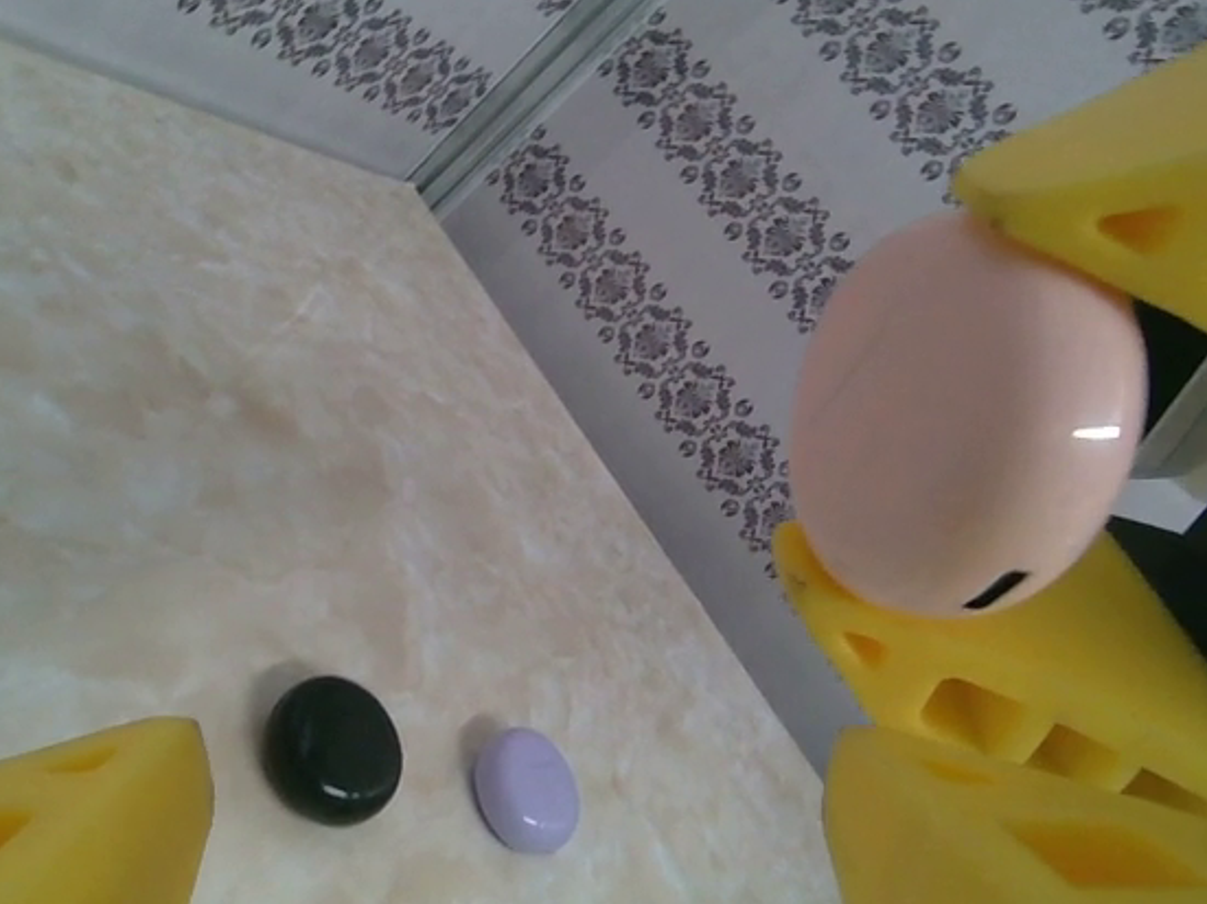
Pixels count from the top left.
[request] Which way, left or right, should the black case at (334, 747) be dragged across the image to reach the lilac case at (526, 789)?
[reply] right
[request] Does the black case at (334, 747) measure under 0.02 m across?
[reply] no
